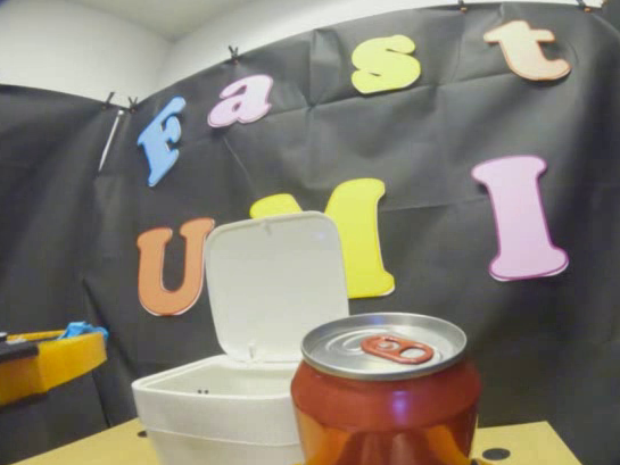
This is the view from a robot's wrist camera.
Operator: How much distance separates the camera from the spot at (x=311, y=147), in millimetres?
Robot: The spot at (x=311, y=147) sits about 973 mm away.
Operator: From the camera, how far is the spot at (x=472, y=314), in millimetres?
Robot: Its depth is about 682 mm.
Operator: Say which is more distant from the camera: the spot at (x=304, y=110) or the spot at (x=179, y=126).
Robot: It's the spot at (x=179, y=126).
